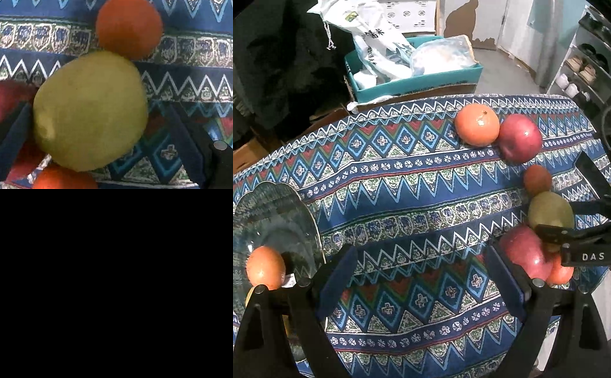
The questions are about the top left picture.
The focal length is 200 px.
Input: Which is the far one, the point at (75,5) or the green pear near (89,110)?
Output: the point at (75,5)
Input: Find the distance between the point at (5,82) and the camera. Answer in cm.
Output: 11.8 centimetres
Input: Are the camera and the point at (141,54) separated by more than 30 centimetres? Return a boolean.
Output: false
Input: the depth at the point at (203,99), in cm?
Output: 15.4 centimetres
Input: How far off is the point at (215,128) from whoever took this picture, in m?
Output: 0.153 metres
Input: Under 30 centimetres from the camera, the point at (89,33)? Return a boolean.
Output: true
